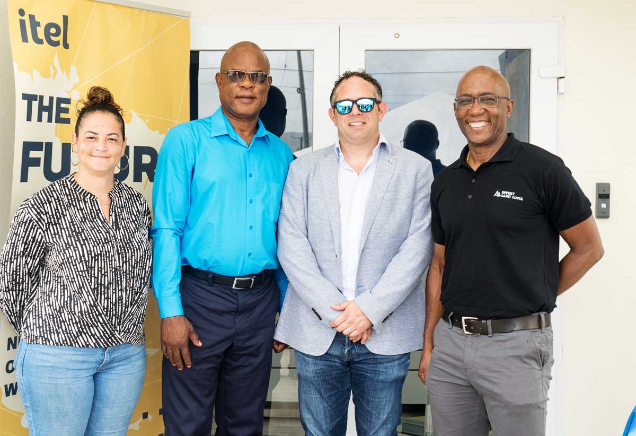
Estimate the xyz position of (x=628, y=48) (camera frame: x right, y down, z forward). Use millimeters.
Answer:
(1758, -958, 3211)

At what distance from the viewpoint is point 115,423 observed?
2238 millimetres

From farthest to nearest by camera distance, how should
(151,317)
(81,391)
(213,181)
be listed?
(151,317) > (213,181) > (81,391)

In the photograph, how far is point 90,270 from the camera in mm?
2121

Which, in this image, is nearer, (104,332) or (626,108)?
(104,332)

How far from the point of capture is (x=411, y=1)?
330 centimetres

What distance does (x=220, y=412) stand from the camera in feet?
8.68

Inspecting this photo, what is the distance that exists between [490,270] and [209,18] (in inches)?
88.2

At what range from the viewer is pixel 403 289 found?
2295 millimetres

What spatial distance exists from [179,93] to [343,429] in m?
1.95

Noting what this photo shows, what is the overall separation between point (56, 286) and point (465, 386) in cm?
158

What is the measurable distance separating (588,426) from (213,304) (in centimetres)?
232

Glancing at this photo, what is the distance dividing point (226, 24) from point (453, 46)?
1325 millimetres

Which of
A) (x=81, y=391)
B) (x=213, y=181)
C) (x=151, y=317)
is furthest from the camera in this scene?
(x=151, y=317)

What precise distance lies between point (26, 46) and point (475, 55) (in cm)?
236

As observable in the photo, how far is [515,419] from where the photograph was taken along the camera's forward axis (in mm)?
2043

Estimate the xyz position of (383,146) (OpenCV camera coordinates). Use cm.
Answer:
(29, -31, 249)

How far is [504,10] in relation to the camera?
10.7 ft

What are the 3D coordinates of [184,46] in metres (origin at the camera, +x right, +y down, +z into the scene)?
(-0.74, -0.96, 3.17)

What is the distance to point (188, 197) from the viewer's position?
2.49m

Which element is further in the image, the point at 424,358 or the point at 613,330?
the point at 613,330

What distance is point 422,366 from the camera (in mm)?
2410

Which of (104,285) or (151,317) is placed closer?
(104,285)
